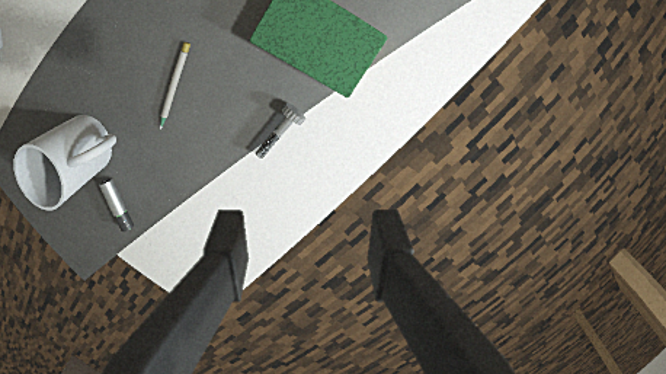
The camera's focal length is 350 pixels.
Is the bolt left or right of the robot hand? Left.
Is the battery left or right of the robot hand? Left.
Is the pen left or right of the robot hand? Left.
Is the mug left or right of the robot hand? Left.
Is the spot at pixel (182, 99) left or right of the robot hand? Left.
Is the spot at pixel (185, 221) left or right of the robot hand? Left.
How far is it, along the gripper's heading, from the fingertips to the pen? 22.0cm.
